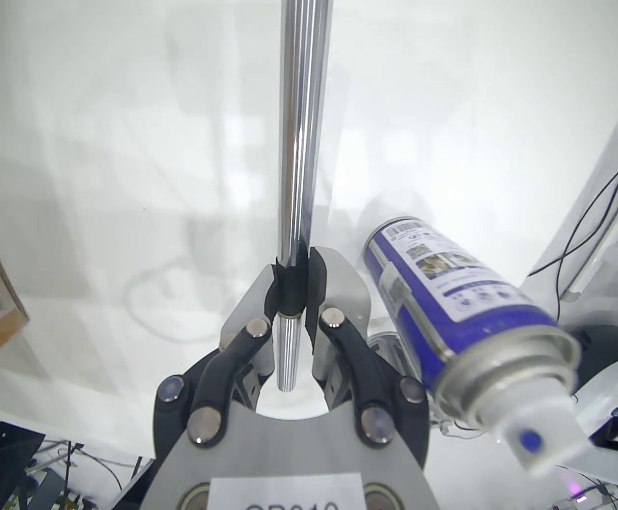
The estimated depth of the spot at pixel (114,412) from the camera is 0.250 m.
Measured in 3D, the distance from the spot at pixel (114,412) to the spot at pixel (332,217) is 0.326 m.
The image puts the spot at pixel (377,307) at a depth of 0.172 m.
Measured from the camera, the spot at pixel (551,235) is 0.144 m away.
